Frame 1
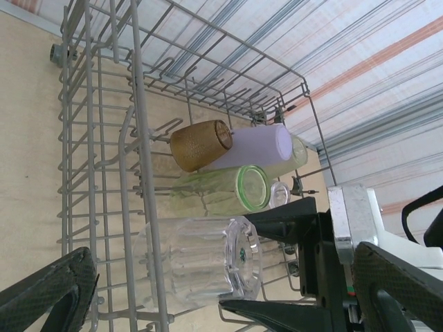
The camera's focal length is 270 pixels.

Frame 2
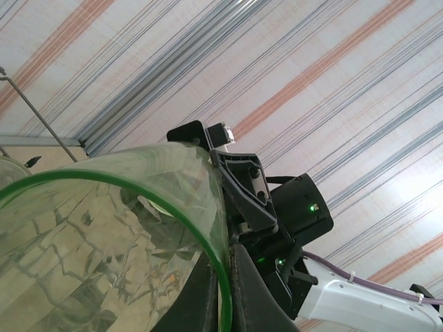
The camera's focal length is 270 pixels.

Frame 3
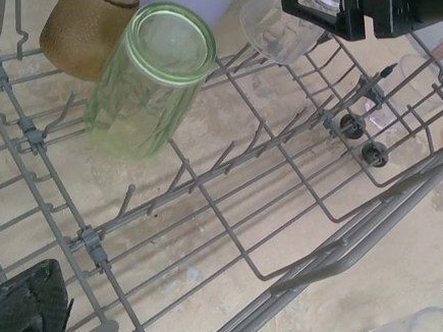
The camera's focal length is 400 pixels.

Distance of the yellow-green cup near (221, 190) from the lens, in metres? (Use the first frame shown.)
0.345

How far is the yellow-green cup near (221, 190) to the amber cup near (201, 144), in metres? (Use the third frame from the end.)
0.092

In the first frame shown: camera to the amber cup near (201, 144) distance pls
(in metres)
0.404

